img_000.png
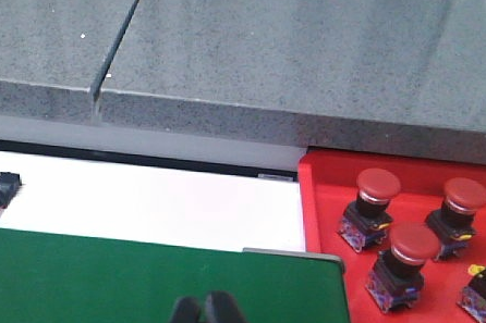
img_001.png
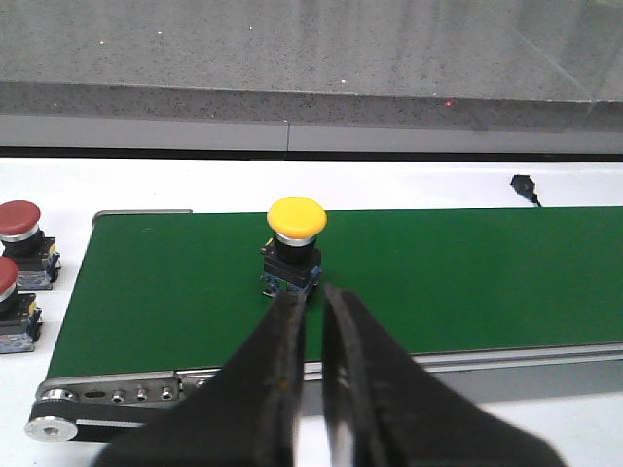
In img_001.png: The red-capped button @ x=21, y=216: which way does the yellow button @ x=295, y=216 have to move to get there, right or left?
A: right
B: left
B
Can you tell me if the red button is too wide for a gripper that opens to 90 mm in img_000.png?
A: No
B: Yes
A
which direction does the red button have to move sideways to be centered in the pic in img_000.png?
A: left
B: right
A
